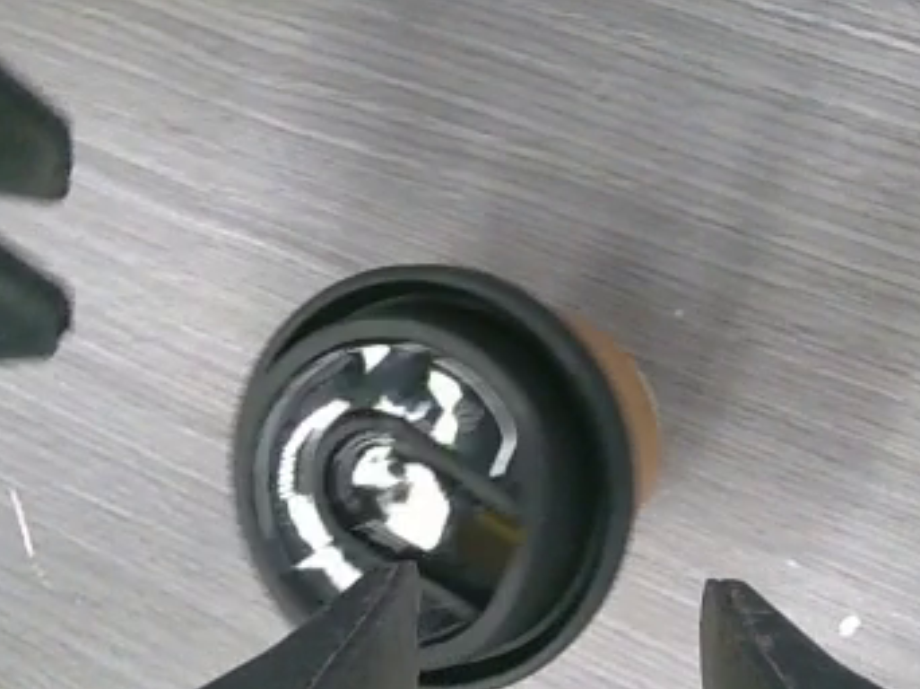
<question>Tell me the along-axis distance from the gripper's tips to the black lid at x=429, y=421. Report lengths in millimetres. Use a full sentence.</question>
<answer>Depth-wise, along the approach, the black lid at x=429, y=421 lies in front of the fingers by 54 millimetres.</answer>
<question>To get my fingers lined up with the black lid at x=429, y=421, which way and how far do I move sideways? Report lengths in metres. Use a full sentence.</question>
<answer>The left-right offset of the black lid at x=429, y=421 with respect to the end effector is 0.025 metres left.</answer>
